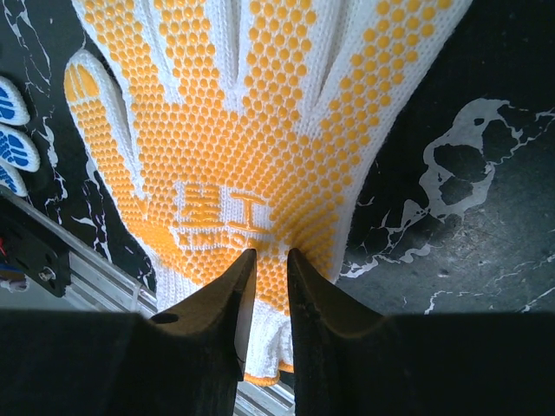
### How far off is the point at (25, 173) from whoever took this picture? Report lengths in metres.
The camera is 0.234 metres from the point at (25, 173).

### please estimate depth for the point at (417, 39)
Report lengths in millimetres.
The depth is 93 millimetres.

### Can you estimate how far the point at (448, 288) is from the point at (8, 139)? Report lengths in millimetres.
262 millimetres or so.

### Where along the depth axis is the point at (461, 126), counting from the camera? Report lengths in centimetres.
10.6 centimetres.

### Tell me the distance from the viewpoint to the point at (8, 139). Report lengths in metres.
Close to 0.212 metres.

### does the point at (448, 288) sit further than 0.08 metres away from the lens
Yep.

